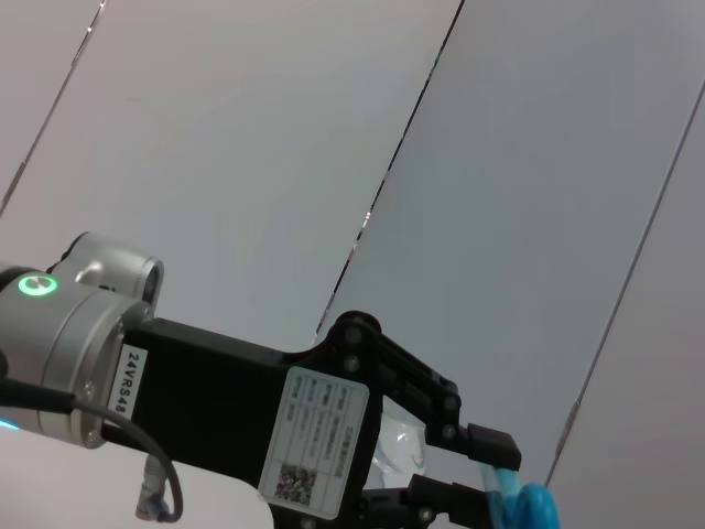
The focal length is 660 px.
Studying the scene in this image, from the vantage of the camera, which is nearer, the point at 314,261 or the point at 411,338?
the point at 411,338

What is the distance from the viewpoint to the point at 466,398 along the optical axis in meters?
0.669

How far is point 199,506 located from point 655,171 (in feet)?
1.646

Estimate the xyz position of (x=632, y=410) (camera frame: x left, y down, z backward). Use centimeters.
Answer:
(-22.0, 11.6, -54.3)

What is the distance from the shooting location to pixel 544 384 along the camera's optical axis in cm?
61.0

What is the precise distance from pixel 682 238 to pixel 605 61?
0.765ft

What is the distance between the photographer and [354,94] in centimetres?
85.7

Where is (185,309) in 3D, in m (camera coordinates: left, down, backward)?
(0.205, 0.050, -0.787)

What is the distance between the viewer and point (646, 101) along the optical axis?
0.646 metres

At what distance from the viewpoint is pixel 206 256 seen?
31.03 inches

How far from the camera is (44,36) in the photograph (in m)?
0.655

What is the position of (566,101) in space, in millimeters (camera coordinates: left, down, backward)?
(-221, -176, -719)

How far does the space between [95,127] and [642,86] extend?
0.551 meters

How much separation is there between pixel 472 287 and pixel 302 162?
0.890 ft

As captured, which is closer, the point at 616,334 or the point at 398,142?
the point at 616,334

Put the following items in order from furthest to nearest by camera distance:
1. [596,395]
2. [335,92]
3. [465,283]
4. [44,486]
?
[335,92]
[465,283]
[596,395]
[44,486]

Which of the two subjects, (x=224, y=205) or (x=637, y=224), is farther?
(x=224, y=205)

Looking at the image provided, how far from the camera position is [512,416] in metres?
0.622

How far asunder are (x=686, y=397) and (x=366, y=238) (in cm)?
47.1

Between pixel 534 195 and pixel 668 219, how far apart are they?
5.89 inches

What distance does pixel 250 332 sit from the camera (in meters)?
0.838

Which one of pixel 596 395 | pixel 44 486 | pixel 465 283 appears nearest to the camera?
pixel 44 486

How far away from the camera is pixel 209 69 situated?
0.750 m
